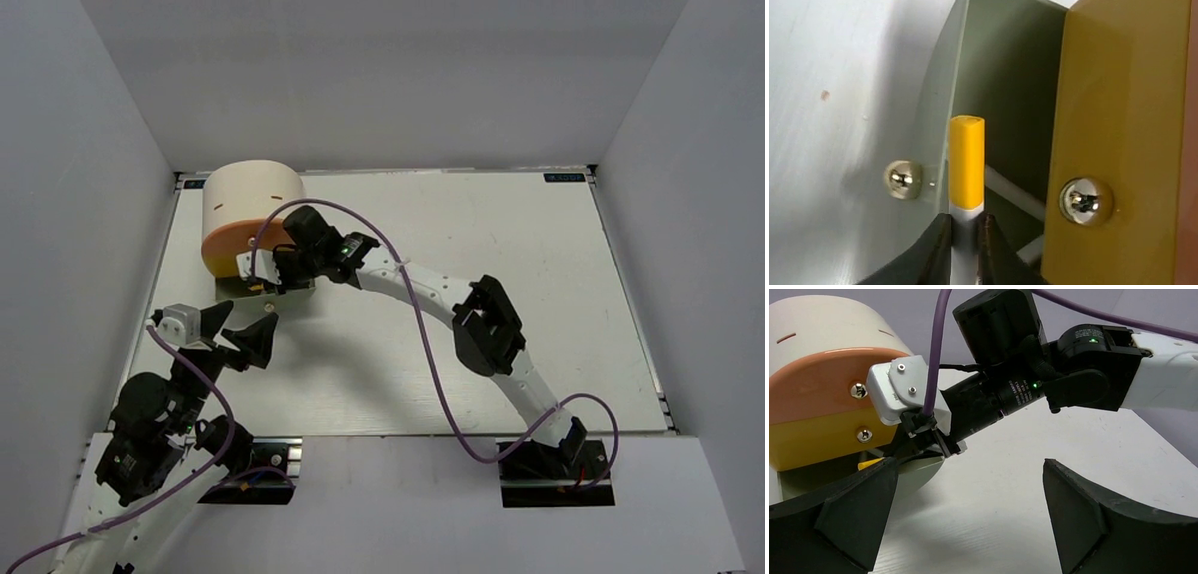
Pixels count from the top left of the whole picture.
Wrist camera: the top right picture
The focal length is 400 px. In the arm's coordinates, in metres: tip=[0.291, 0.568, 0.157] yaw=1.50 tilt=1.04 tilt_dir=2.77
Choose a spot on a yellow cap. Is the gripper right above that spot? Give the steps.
Yellow cap: pixel (967, 165)
Spot straight below the gripper: (965, 223)
Error right in the picture ~ -0.006 m
Error up in the picture ~ 0.020 m
Picture right, in the arm's axes = (cos(yaw), sin(yaw)) = (cos(1.50), sin(1.50)) = (0.071, 0.997)
Picture up, in the arm's axes = (-sin(yaw), cos(yaw)) = (-0.997, 0.071)
Move = error right * picture right + error up * picture up = -0.006 * (0.071, 0.997) + 0.020 * (-0.997, 0.071) = (-0.020, -0.005) m
Goal = tip + move = (0.291, 0.568) + (-0.020, -0.005) = (0.271, 0.563) m
Distance to move = sqrt((-0.020)**2 + (-0.005)**2) = 0.021 m
Lined up (within 0.02 m)? 0.021 >= 0.02, so no
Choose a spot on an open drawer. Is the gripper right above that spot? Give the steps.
Open drawer: pixel (1009, 82)
Spot straight below the gripper: (965, 223)
Error right in the picture ~ 0.064 m
Error up in the picture ~ 0.087 m
Picture right, in the arm's axes = (cos(yaw), sin(yaw)) = (cos(1.50), sin(1.50)) = (0.071, 0.997)
Picture up, in the arm's axes = (-sin(yaw), cos(yaw)) = (-0.997, 0.071)
Move = error right * picture right + error up * picture up = 0.064 * (0.071, 0.997) + 0.087 * (-0.997, 0.071) = (-0.082, 0.070) m
Goal = tip + move = (0.291, 0.568) + (-0.082, 0.070) = (0.209, 0.638) m
Distance to move = sqrt((-0.082)**2 + 0.070**2) = 0.108 m
Lined up (within 0.02 m)? 0.108 >= 0.02, so no
